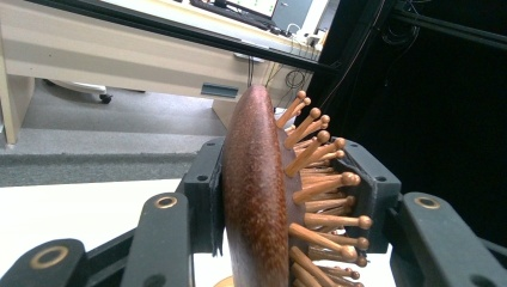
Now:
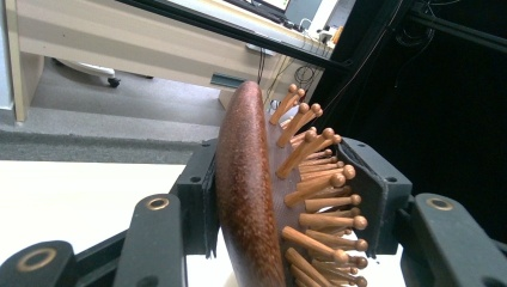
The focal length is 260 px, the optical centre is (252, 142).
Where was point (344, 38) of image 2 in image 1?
[331, 40]
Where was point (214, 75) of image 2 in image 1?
[204, 86]
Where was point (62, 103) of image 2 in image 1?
[54, 122]
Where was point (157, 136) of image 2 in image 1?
[150, 150]
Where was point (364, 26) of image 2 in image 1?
[349, 28]
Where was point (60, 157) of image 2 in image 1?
[52, 177]
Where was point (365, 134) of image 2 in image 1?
[358, 134]
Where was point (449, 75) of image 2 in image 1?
[437, 71]
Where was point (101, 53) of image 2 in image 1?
[88, 70]
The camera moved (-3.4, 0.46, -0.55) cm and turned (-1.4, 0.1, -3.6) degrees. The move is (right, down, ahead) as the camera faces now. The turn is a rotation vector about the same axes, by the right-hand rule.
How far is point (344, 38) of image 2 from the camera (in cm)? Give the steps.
Same point in image 1: (331, 40)
Lens distortion: small
Without the rotation = (331, 40) rotated by (1.4, -0.1, 3.6) degrees = (338, 38)
Disparity in x = 338 - 344 = -6 px, too small to triangulate
Depth by eye ~ 123.1 cm
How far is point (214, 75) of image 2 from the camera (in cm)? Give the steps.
Same point in image 1: (204, 86)
Lens distortion: small
Without the rotation = (204, 86) rotated by (1.4, -0.1, 3.6) degrees = (207, 76)
Disparity in x = 207 - 214 = -7 px, too small to triangulate
Depth by eye ~ 138.9 cm
